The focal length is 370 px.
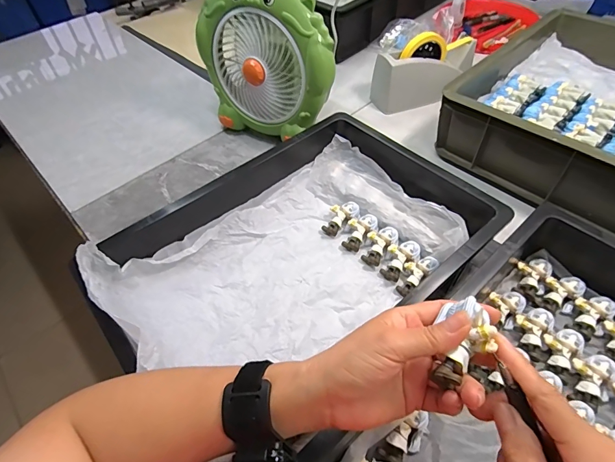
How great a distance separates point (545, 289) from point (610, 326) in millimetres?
70

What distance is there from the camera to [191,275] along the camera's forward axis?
0.484 meters

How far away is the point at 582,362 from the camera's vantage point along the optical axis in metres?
0.381

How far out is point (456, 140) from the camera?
0.583 m

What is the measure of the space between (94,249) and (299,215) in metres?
0.265

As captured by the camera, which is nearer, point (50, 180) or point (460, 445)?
point (460, 445)

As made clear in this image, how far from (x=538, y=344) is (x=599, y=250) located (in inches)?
6.19

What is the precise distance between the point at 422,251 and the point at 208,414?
1.082 ft

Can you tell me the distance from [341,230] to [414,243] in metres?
0.102

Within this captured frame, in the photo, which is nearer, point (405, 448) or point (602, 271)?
point (405, 448)

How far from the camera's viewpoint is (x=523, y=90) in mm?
595

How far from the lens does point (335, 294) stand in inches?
17.97

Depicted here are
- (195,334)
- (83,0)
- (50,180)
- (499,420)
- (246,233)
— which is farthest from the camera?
(83,0)

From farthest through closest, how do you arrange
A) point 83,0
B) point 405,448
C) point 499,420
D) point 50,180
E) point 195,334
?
point 83,0 > point 50,180 > point 195,334 > point 405,448 > point 499,420

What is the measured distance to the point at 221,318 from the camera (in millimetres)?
447

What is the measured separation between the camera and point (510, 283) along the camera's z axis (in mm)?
457

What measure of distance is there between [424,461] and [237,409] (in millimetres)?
217

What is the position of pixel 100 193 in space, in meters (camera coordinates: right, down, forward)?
(-0.346, -0.063, 0.617)

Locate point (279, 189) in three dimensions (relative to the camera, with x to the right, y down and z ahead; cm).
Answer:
(-4.2, -6.1, 54.8)

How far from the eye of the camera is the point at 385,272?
472 mm

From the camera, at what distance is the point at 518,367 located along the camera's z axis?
22.2 cm

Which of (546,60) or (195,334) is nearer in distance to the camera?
(195,334)

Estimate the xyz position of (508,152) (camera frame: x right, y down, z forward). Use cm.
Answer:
(29.4, -11.4, 53.9)
